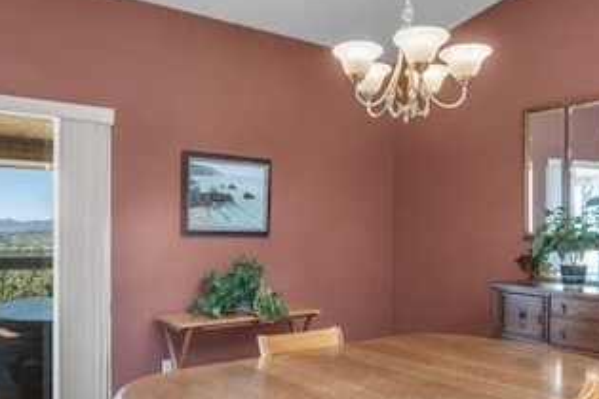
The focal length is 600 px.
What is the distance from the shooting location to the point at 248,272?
396 cm

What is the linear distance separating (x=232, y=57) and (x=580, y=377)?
2.99 metres

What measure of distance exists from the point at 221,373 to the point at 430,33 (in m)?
1.47

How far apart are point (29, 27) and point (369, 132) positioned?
2.70 m

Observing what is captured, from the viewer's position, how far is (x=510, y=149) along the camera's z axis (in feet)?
14.0

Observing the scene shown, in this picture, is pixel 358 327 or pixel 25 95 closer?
pixel 25 95

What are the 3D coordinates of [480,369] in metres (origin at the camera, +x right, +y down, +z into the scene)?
(0.68, 0.65, 2.27)

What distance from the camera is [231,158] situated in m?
4.15

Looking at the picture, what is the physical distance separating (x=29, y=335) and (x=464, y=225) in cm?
311

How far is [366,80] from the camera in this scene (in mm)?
2544

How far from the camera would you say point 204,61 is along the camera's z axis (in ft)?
13.3

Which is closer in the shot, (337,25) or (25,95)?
(25,95)

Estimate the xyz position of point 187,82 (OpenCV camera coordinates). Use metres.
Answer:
(-0.75, -0.77, 3.97)

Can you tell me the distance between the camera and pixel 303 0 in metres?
4.06

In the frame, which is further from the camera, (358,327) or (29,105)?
(358,327)

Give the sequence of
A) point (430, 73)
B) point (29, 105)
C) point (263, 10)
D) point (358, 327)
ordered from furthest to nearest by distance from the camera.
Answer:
point (358, 327) > point (263, 10) > point (29, 105) > point (430, 73)

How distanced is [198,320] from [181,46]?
5.87ft

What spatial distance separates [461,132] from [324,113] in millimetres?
1035

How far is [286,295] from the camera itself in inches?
174

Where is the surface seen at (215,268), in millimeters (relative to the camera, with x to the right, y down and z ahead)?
(-583, 482, 4050)

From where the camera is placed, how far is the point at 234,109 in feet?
13.8

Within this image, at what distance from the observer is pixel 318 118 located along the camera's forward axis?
4.68 metres

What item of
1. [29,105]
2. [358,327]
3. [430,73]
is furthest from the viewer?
[358,327]
